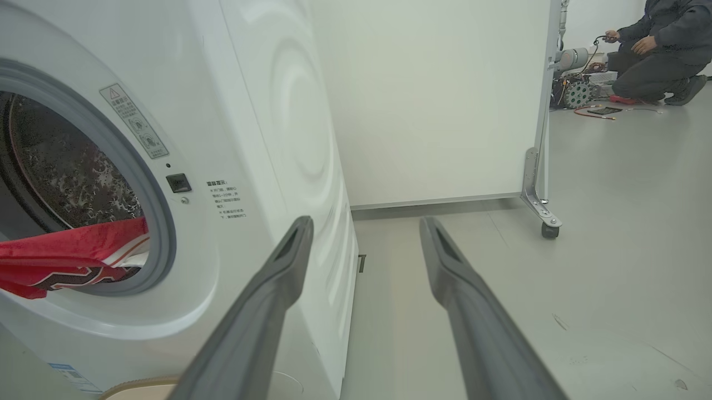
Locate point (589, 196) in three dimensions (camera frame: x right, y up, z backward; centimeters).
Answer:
(85.7, 9.3, -96.7)

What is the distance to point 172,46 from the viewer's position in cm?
22.2

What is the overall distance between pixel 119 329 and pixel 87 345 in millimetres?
88

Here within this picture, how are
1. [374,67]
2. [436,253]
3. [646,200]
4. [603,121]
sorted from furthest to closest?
[603,121] > [646,200] > [374,67] > [436,253]

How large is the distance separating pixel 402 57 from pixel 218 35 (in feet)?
2.036

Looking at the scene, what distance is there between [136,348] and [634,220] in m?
1.298

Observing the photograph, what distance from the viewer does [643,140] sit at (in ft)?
4.399

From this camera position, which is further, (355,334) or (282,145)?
(355,334)

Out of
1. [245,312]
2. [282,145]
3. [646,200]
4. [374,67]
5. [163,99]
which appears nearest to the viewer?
[245,312]

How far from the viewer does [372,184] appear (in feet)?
3.050

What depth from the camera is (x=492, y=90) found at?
0.756 meters

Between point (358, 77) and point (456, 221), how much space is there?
1.889 ft

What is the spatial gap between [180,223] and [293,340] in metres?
0.224

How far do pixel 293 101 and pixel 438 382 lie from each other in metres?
0.561

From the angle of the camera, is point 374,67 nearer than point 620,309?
No

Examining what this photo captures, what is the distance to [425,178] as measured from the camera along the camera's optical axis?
0.905 metres

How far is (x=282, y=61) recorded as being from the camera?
1.253 ft

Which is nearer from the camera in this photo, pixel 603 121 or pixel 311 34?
pixel 311 34

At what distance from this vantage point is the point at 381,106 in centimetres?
80.2

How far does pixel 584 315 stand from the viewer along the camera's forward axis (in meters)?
0.578

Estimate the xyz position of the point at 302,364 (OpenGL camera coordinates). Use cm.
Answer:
(-8.4, -23.0, -43.7)

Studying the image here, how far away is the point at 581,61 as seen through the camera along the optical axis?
7.032 feet

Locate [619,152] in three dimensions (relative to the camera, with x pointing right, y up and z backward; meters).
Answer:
(1.275, 0.334, -1.256)
